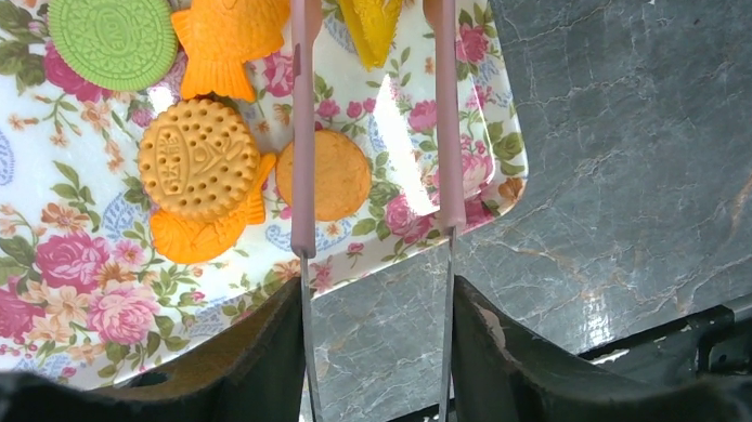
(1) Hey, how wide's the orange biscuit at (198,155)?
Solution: Approximately 4.6 cm.
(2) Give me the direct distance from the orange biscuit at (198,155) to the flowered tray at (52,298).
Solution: Approximately 10.5 cm.
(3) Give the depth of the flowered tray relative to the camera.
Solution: Approximately 21.4 cm.
